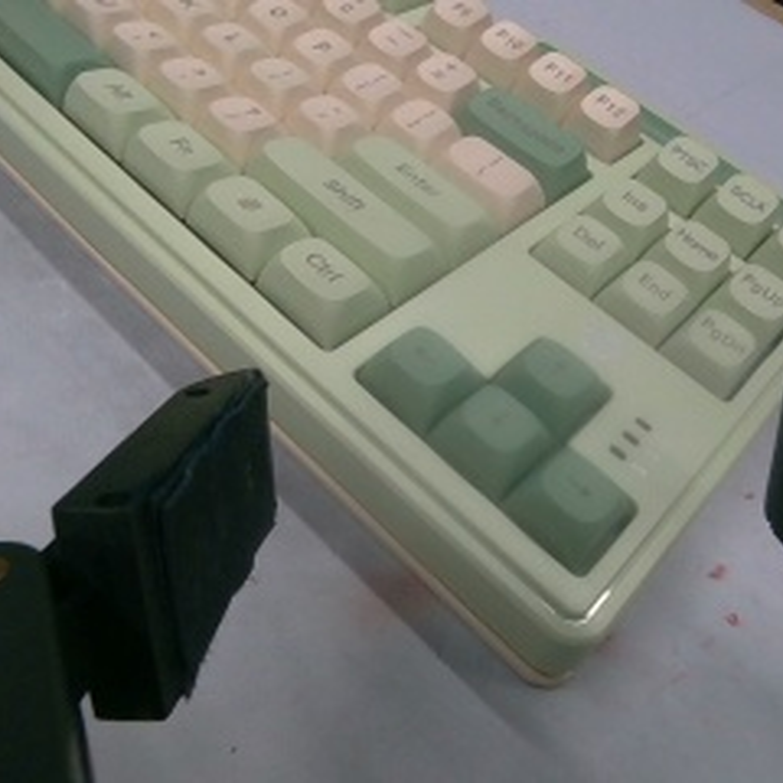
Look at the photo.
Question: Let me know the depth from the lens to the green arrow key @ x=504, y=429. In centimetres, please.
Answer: ~13.0 cm.

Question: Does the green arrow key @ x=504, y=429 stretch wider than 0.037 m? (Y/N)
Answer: N.

